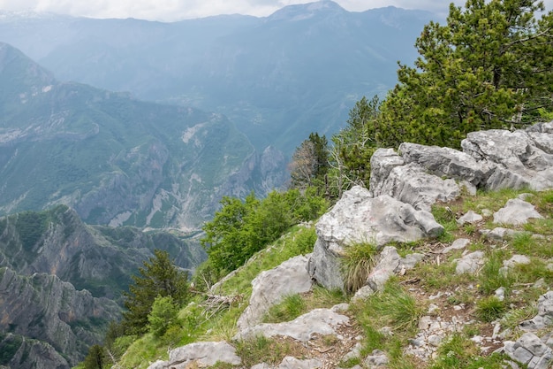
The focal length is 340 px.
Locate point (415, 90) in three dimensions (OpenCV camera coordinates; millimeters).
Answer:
(9065, -6101, 22344)

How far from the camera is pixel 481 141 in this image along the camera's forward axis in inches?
616

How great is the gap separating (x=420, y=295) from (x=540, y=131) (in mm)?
15034

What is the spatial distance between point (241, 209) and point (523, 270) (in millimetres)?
31674

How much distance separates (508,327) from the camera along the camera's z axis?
6648mm

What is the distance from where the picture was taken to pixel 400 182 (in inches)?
568

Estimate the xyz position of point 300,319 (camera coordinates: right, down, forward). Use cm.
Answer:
(67, 370, 946)

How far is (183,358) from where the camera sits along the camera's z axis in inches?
352

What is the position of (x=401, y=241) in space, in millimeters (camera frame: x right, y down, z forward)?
(3892, 1761, 10680)

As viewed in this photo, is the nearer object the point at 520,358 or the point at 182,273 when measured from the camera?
the point at 520,358

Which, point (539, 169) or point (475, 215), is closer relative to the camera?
point (475, 215)

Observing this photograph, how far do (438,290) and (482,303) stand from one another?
1.25 meters

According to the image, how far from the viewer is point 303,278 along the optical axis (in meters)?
12.8

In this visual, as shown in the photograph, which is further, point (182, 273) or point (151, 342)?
point (182, 273)

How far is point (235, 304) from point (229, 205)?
22.8 metres

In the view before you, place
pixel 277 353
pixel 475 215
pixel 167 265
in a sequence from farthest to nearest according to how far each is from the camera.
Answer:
pixel 167 265 > pixel 475 215 > pixel 277 353

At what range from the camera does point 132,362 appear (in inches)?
784

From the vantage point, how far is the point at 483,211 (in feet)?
37.2

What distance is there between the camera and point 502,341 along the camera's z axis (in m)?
6.46

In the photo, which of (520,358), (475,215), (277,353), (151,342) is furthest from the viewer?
(151,342)

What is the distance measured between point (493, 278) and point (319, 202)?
2627 centimetres

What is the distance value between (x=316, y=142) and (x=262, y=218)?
27055mm

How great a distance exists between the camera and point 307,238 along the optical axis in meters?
19.2
